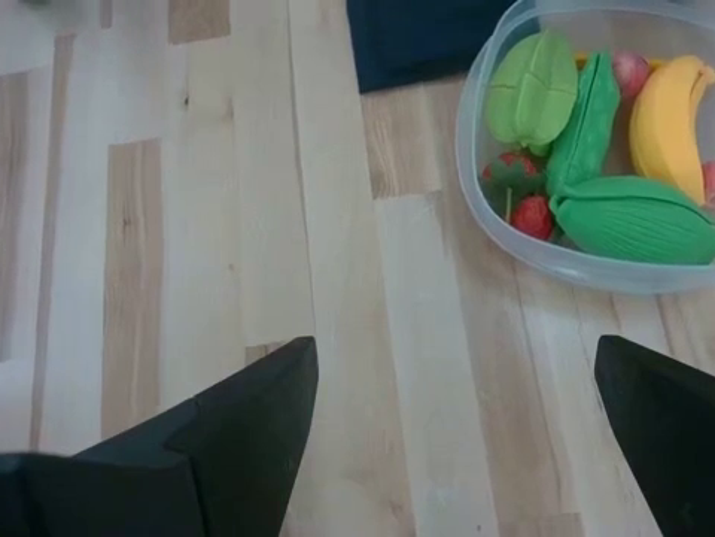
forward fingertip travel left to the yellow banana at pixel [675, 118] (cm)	18.7
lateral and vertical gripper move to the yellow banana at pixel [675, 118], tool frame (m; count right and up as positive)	(0.136, 0.041)
